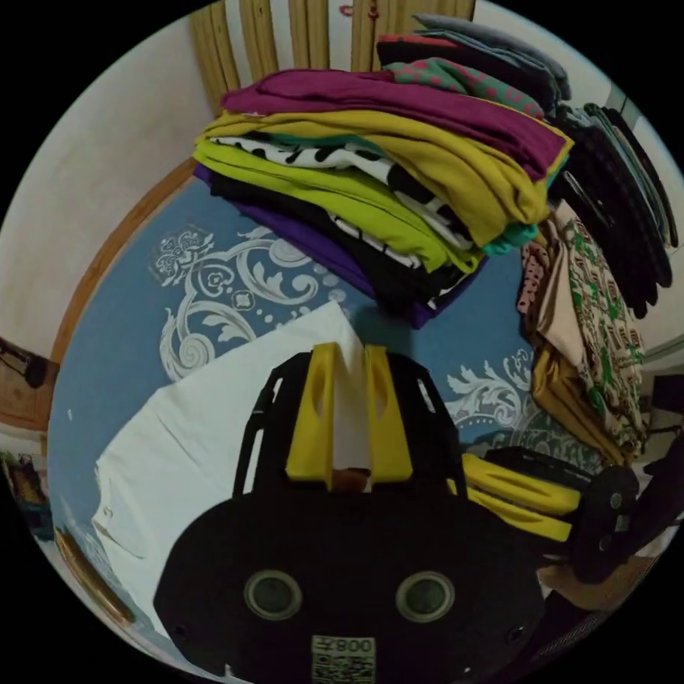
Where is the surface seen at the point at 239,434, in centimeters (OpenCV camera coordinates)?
(-10.7, 9.4, 19.1)

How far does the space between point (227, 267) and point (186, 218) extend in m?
0.20

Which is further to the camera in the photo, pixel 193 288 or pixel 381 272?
pixel 193 288

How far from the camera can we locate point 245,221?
304mm

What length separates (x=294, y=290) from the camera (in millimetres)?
255

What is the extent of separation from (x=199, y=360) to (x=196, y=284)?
0.391 feet

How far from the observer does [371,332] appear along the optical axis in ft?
0.76

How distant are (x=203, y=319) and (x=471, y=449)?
35.8cm

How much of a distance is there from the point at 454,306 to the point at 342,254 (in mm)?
152

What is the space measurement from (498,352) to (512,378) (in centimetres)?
3.8

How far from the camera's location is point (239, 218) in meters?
0.31

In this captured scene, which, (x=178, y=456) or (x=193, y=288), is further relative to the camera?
(x=193, y=288)

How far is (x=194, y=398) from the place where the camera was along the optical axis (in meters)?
0.20

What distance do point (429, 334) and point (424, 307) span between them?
0.151 feet

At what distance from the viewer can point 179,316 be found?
0.25 metres

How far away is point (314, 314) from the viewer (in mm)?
239

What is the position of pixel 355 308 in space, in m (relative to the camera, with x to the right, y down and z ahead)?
(0.016, -0.040, 0.244)

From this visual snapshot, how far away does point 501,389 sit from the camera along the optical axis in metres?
0.20

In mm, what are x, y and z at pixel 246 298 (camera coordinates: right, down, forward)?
(-123, -57, 254)

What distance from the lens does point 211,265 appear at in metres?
0.28
